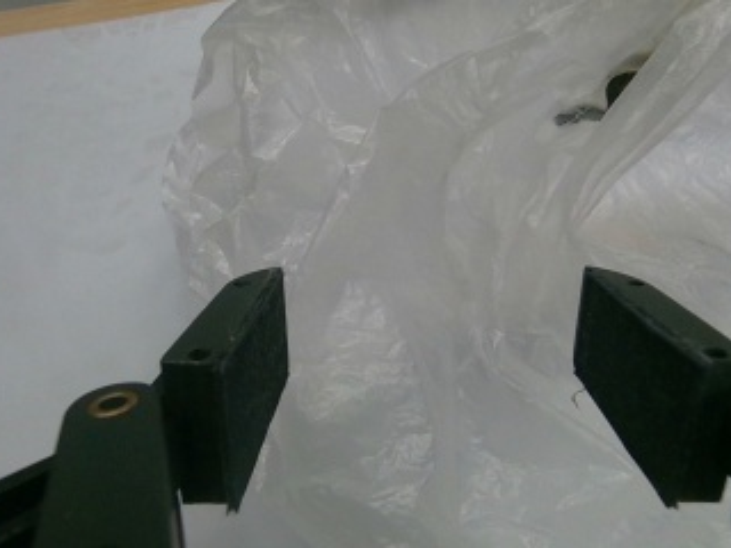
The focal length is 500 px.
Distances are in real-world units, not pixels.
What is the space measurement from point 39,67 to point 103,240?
17.0 centimetres

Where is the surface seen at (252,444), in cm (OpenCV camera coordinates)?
(-1.8, 2.7, 8.0)

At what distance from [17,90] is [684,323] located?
353mm

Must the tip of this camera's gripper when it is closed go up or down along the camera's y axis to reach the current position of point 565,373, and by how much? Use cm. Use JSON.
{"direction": "down", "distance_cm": 2.7}

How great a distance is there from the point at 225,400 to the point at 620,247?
205 millimetres

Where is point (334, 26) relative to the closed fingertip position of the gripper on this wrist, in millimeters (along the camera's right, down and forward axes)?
(-23, -85, 41)

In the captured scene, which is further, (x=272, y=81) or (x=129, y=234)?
(x=129, y=234)

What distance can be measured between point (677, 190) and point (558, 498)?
176 millimetres

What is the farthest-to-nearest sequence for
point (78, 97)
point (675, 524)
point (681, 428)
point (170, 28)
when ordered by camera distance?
point (170, 28), point (78, 97), point (675, 524), point (681, 428)

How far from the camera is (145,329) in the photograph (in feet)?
0.62

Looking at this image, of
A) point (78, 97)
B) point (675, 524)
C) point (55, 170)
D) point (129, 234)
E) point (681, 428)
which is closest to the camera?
point (681, 428)

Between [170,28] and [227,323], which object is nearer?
[227,323]

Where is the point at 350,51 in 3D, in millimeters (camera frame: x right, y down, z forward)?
(-4, -70, 155)

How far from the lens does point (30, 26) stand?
36.0cm

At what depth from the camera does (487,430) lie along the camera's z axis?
151mm

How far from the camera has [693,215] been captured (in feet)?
0.76

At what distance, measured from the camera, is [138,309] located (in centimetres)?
19.5

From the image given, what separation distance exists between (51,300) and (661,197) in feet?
0.91

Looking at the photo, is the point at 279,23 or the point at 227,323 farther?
the point at 279,23

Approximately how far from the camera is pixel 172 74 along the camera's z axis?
30.4cm

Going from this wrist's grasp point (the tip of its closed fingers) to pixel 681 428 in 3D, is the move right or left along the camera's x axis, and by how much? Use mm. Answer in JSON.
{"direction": "right", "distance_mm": 33}

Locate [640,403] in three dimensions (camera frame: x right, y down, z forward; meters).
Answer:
(0.046, 0.022, 0.082)

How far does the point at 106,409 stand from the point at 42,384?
5.35 inches

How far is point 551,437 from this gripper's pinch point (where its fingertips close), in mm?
73

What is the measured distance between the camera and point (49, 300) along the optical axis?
19.8 cm

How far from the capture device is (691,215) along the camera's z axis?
23.3cm

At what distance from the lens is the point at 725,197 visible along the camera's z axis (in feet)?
0.78
